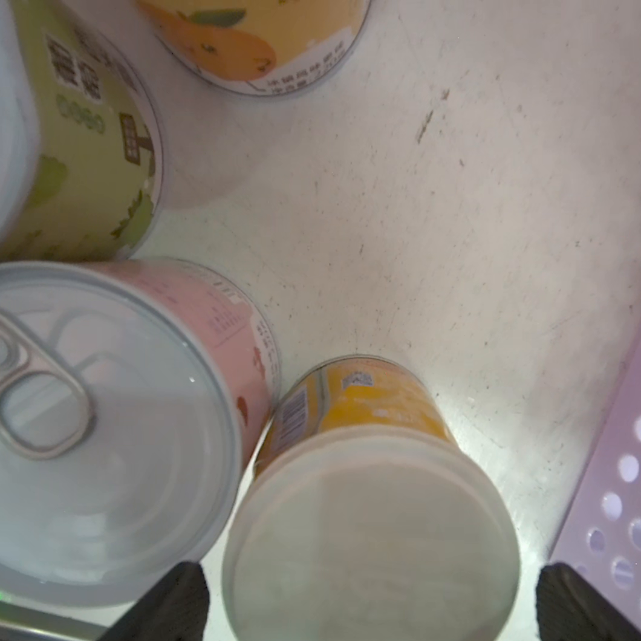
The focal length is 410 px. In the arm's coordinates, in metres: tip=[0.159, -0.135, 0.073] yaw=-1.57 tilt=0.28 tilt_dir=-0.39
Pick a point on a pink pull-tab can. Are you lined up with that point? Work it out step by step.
Pink pull-tab can: pixel (58, 427)
Spot straight below the gripper: (368, 586)
Offset right in the picture ~ -0.065 m
Offset up in the picture ~ 0.038 m
Picture right, in the arm's axes = (cos(yaw), sin(yaw)) = (cos(-1.57), sin(-1.57)) = (0.001, -1.000)
Picture up, in the arm's axes = (-sin(yaw), cos(yaw)) = (1.000, 0.001)
Move = offset right * picture right + offset up * picture up = -0.065 * (0.001, -1.000) + 0.038 * (1.000, 0.001) = (0.038, 0.065) m
Goal = tip + move = (0.159, -0.135) + (0.038, 0.065) = (0.197, -0.070) m
Distance to move = sqrt(0.038**2 + 0.065**2) = 0.075 m
Lined up (within 0.02 m)? 0.075 >= 0.02, so no
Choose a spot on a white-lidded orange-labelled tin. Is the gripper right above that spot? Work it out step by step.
White-lidded orange-labelled tin: pixel (369, 534)
Spot straight below the gripper: (368, 586)
Offset right in the picture ~ 0.000 m
Offset up in the picture ~ 0.017 m
Picture right, in the arm's axes = (cos(yaw), sin(yaw)) = (cos(-1.57), sin(-1.57)) = (0.001, -1.000)
Picture up, in the arm's axes = (-sin(yaw), cos(yaw)) = (1.000, 0.001)
Move = offset right * picture right + offset up * picture up = 0.000 * (0.001, -1.000) + 0.017 * (1.000, 0.001) = (0.017, 0.000) m
Goal = tip + move = (0.159, -0.135) + (0.017, 0.000) = (0.176, -0.135) m
Distance to move = sqrt(0.017**2 + 0.000**2) = 0.017 m
Lined up (within 0.02 m)? 0.017 < 0.02, so yes
